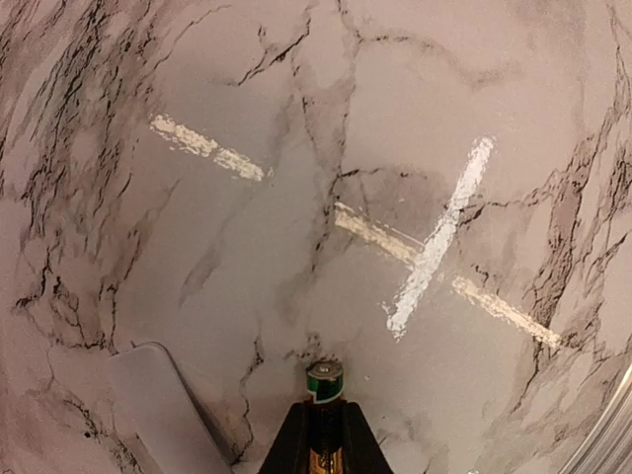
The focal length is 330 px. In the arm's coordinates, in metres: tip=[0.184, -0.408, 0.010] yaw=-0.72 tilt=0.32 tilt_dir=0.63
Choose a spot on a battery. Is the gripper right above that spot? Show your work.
Battery: at (326, 385)
Going straight down, the gripper lands at: (325, 417)
Offset right in the picture ≈ 0.001 m
Offset up in the picture ≈ 0.013 m
Picture right, in the arm's axes = (cos(yaw), sin(yaw)) = (cos(-0.72), sin(-0.72)) = (0.752, -0.659)
Picture up, in the arm's axes = (-sin(yaw), cos(yaw)) = (0.659, 0.752)
Move = offset right × picture right + offset up × picture up = 0.001 × (0.752, -0.659) + 0.013 × (0.659, 0.752) = (0.009, 0.009) m
Goal = tip + move = (0.184, -0.408) + (0.009, 0.009) = (0.193, -0.399) m
Length of the move = √(0.009² + 0.009²) = 0.013 m
Lined up (within 0.02 m)? 0.013 < 0.02, so yes
